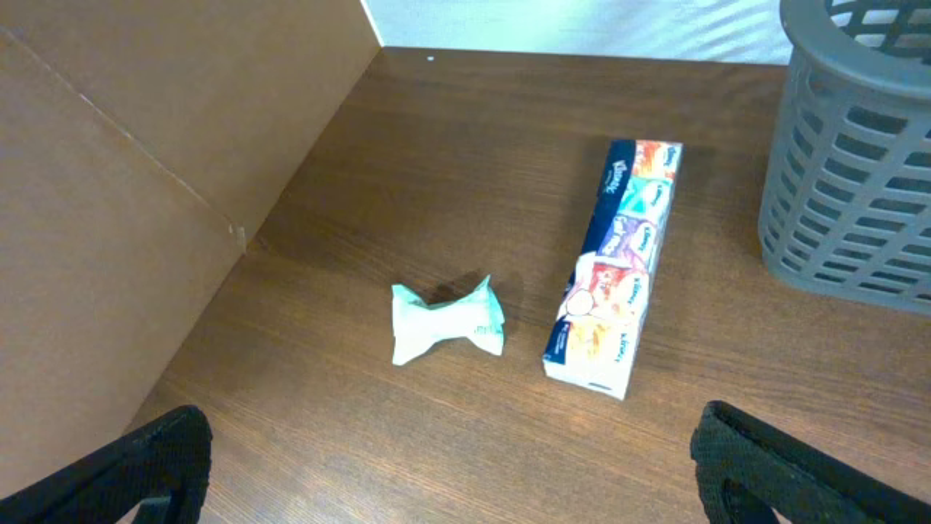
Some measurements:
[request] Along the approach vector, what's the offset from the TCP to the colourful long box at (589, 354)? Answer in cm.
[reply] 26.0
[request] Lateral shift needed to align the end effector with the colourful long box at (589, 354)? Answer in cm. Count right as positive.
[reply] 10.6
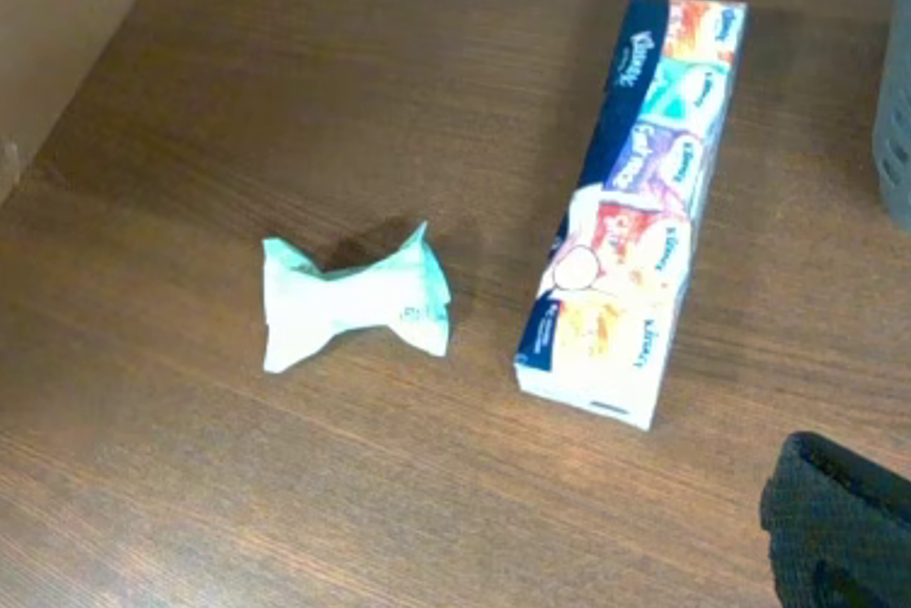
[request] Along the approach vector, what's the offset from the TCP to the colourful long box at (592, 354)? Answer in cm.
[reply] 26.0
[request] Lateral shift needed to align the end effector with the colourful long box at (592, 354)? Answer in cm. Positive means right.
[reply] 10.5
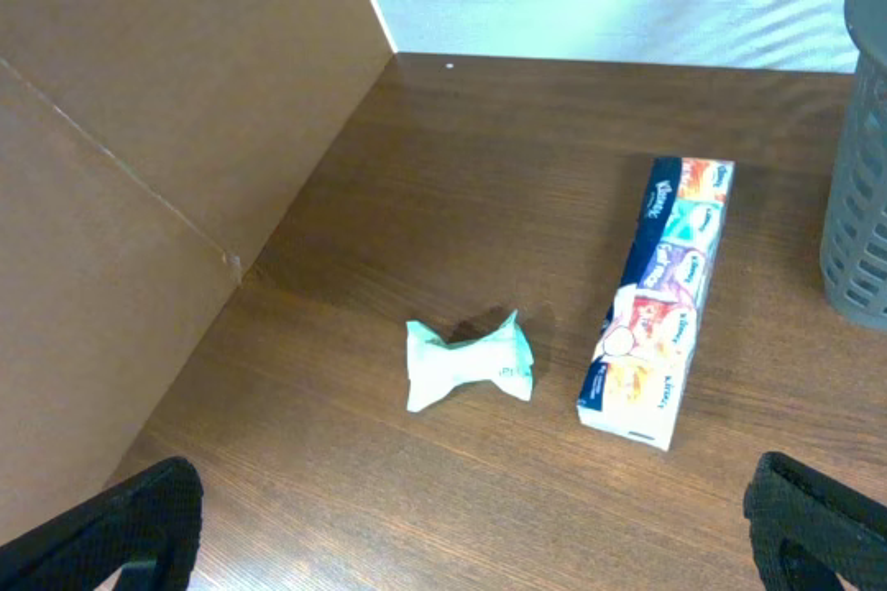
[request] Along the approach vector, what's the offset from the TCP to the colourful long box at (629, 399)? Answer in cm.
[reply] 25.9
[request] Lateral shift needed to align the end effector with the colourful long box at (629, 399)? Answer in cm. Positive means right.
[reply] 10.6
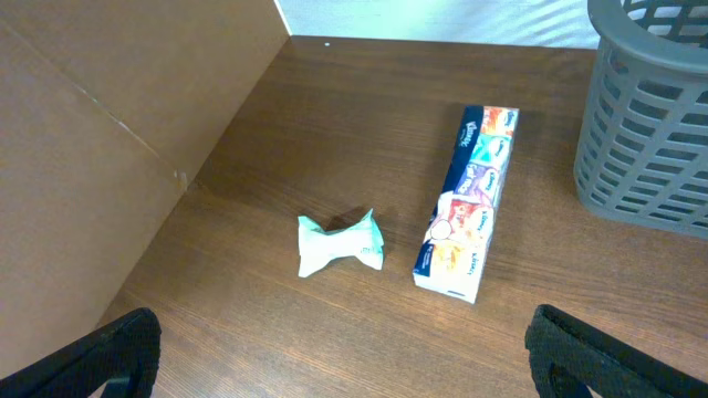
[request] Along the approach vector, what's the offset from the TCP to the basket at (639, 170)? Answer in cm.
[reply] 23.2
[request] Lateral shift needed to align the end effector with the basket at (639, 170)? Answer in cm. Use signs: + is right.
[reply] 25.9
